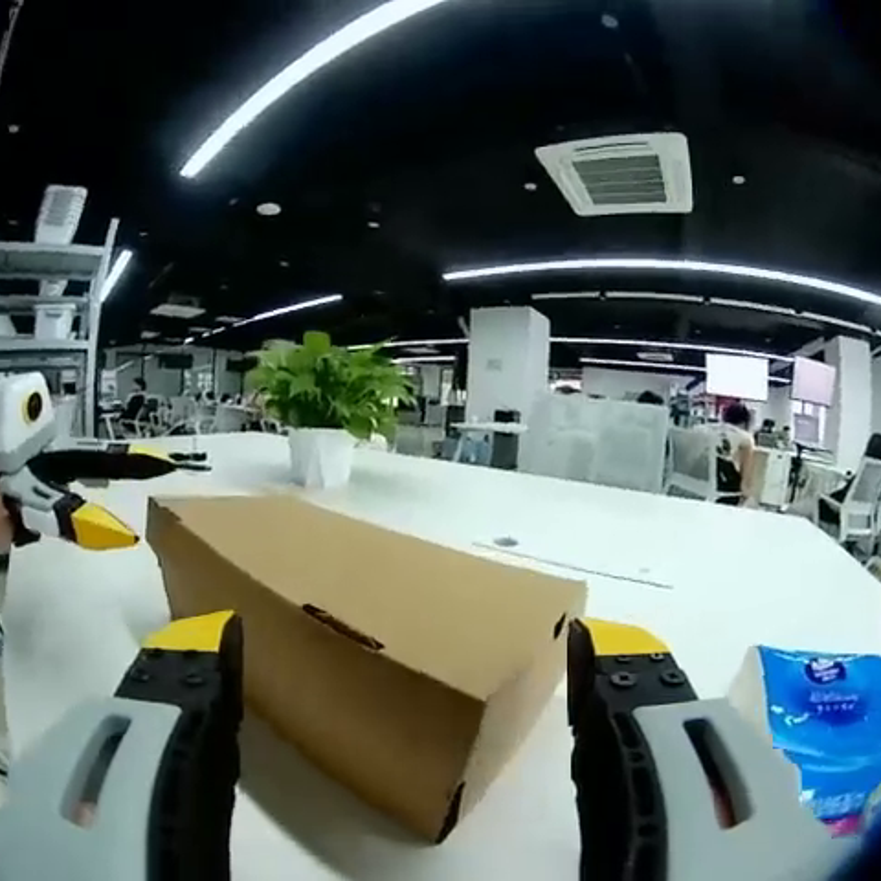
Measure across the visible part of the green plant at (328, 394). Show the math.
Physical size ≈ 16.6 cm
Endpoints: (323, 426), (336, 348)
Size in the image = √((336 − 323)² + (426 − 348)²) = 79 px
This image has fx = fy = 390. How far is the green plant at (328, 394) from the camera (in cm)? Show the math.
Depth = focal length × physical size ÷ size in the image = 390 × 16.6 ÷ 79 = 81.9 cm
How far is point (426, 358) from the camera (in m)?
5.65
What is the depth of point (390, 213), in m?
2.98
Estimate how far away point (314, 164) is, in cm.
224.5
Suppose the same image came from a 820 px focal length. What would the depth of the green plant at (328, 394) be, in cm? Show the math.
Depth = focal length × physical size ÷ size in the image = 820 × 16.6 ÷ 79 = 172.3 cm
